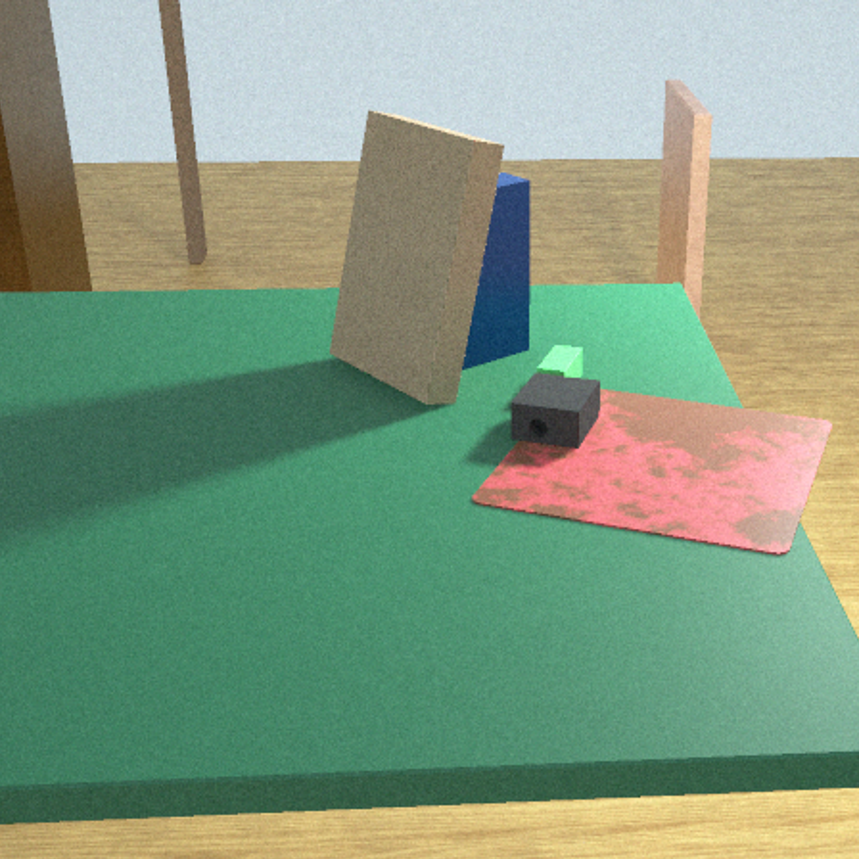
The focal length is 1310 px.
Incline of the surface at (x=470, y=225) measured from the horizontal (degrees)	90
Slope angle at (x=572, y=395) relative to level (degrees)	0
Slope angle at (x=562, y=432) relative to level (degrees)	90
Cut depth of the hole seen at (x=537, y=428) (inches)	0.8
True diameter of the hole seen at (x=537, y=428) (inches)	0.7
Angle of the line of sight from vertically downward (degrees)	65
